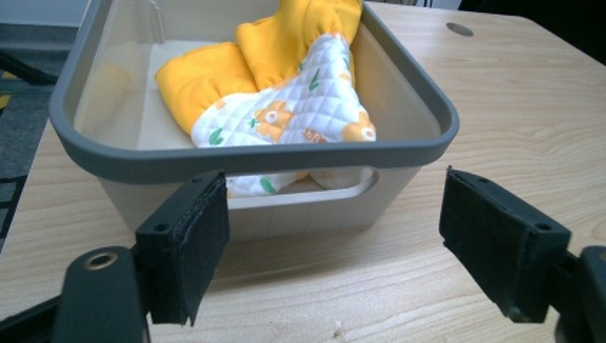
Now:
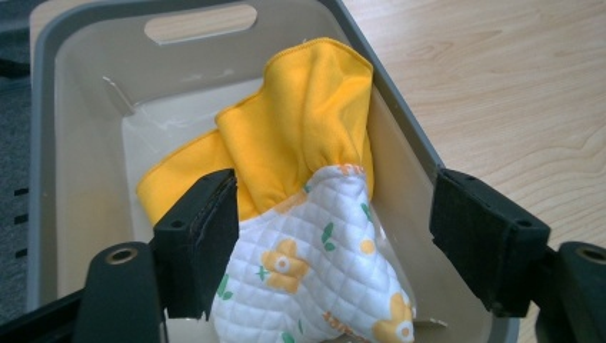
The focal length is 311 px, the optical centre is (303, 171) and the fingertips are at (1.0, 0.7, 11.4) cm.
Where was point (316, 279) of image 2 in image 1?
[300, 115]
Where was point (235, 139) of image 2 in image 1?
[249, 43]
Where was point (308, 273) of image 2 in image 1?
[292, 119]
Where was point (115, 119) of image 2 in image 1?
[148, 41]
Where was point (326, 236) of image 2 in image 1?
[313, 82]
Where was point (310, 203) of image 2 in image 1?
[303, 72]
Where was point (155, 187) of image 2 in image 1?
[173, 71]
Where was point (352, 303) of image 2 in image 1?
[328, 114]
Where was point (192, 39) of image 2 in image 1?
out of view
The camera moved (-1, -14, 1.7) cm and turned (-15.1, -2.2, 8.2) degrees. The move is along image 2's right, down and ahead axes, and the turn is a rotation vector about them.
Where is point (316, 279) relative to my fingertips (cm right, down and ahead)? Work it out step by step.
Same point in image 1: (300, 115)
Lens distortion: small
Corrected for the turn = (300, 115) rotated by (15.1, 2.2, -8.2) degrees = (297, 24)
Disparity in y = 24 - 279 = -255 px
Pixels from centre = 24 - 171 = -147 px
Depth = (focal length × move down - pixels from centre × move ahead) / disparity = (311 × (-14) - (-147) × 1.7) / (-255) = (-4354 - (-249.9)) / (-255) = -4104.1 / (-255) = 16.1 cm
Right of the camera = (x - centre x) × depth / focal length = (316 - 303) × 16.1 / 311 = 0.7 cm
Down from the camera = (y - centre y) × depth / focal length = (279 - 171) × 16.1 / 311 = 5.6 cm
Offset = (right, down, depth) - fingertips = (0.7, 5.6, 16.1) - (1.0, 0.7, 11.4) = (-0.3, 4.9, 4.7) cm
Would closing now pinch that exact spot? no
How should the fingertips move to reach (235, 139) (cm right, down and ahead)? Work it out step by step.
Same point in image 1: (249, 43)
Lens distortion: small
Corrected for the turn = (249, 43) rotated by (15.1, 2.2, -8.2) degrees = (227, -55)
Disparity in y = -55 - 139 = -194 px
Pixels from centre = -55 - 171 = -226 px
Depth = (focal length × move down - pixels from centre × move ahead) / disparity = (311 × (-14) - (-226) × 1.7) / (-194) = (-4354 - (-384.2)) / (-194) = -3969.8 / (-194) = 20.5 cm
Right of the camera = (x - centre x) × depth / focal length = (235 - 303) × 20.5 / 311 = -4.5 cm
Down from the camera = (y - centre y) × depth / focal length = (139 - 171) × 20.5 / 311 = -2.1 cm
Offset = (right, down, depth) - fingertips = (-4.5, -2.1, 20.5) - (1.0, 0.7, 11.4) = (-5.5, -2.8, 9.1) cm
Would closing now pinch that exact spot? no
